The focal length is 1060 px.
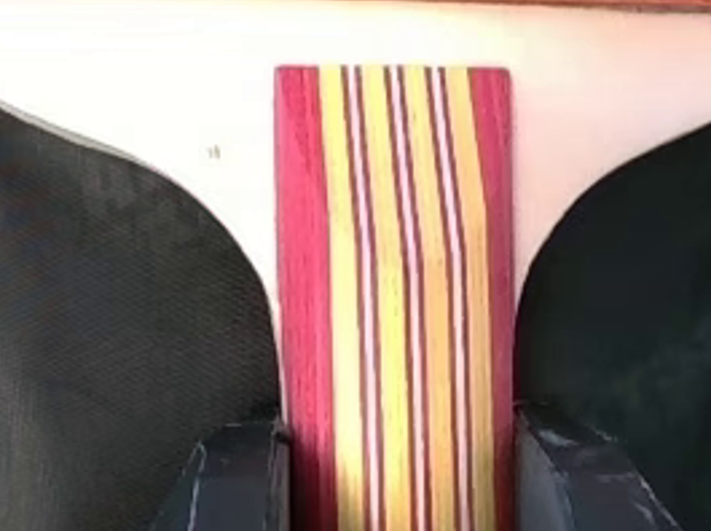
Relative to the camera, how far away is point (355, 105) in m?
0.107

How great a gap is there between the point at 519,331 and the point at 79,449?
0.170 ft

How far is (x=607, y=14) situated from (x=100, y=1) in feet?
0.168

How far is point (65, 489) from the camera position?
0.118 meters

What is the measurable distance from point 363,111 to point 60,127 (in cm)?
3.0

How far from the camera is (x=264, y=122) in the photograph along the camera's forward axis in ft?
0.354

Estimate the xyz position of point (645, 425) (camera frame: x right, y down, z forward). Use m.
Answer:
(0.033, 0.018, 0.121)

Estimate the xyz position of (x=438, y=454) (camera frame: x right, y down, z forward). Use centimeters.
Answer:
(0.8, 1.9, 10.5)

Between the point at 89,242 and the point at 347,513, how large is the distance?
0.044 metres

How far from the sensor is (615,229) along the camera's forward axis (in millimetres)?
122

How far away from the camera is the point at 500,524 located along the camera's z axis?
0.106m

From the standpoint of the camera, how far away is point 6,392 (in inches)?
4.68

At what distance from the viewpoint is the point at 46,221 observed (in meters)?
0.122

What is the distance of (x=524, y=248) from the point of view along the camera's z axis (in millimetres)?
109

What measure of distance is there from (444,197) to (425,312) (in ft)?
0.038

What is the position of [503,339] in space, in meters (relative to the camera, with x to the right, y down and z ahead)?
(0.015, 0.008, 0.107)

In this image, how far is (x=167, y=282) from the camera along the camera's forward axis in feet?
0.398

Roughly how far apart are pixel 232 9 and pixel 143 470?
51 millimetres
